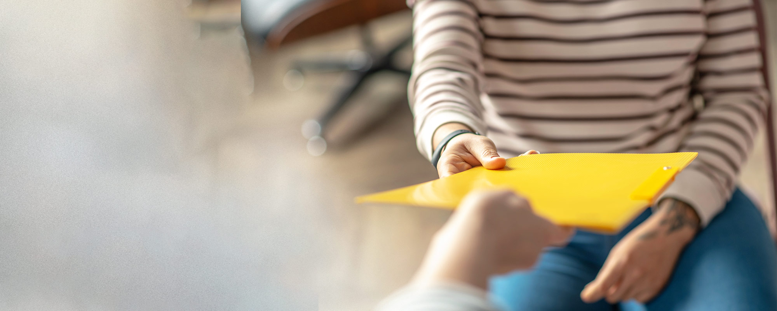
Input: When you look at this picture and think about how far things are from the camera, which would you say is nearer, the yellow folder seen at 561,185 or point 449,72?
Output: The yellow folder seen at 561,185.
Input: Depth to point 703,182, please.
Output: 88.2 cm.
Input: Please report the distance between the lens and point 465,154.
Output: 73.8 cm.
